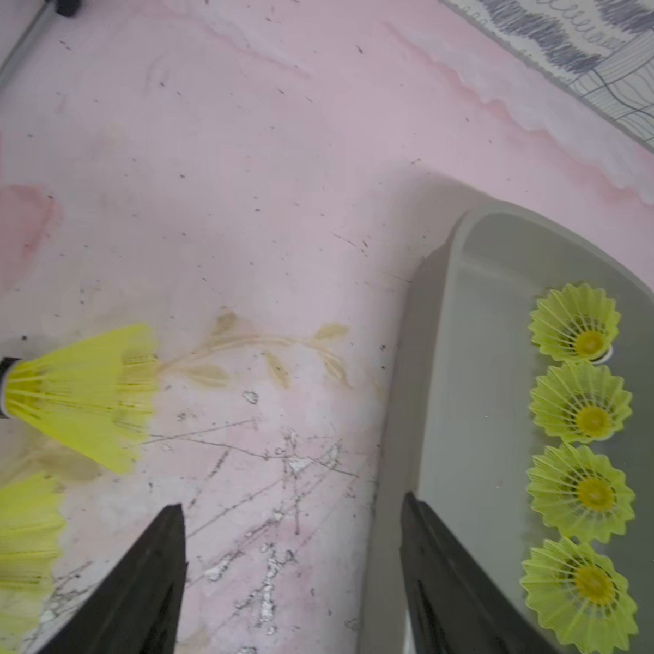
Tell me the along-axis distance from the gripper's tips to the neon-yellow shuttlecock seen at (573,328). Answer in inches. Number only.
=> 8.4
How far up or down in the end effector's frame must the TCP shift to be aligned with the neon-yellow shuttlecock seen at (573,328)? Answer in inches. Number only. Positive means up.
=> -2.4
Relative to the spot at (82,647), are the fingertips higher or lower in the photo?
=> higher
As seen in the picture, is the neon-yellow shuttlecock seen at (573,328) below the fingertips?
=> no
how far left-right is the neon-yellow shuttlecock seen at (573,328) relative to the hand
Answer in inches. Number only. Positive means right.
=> 9.4
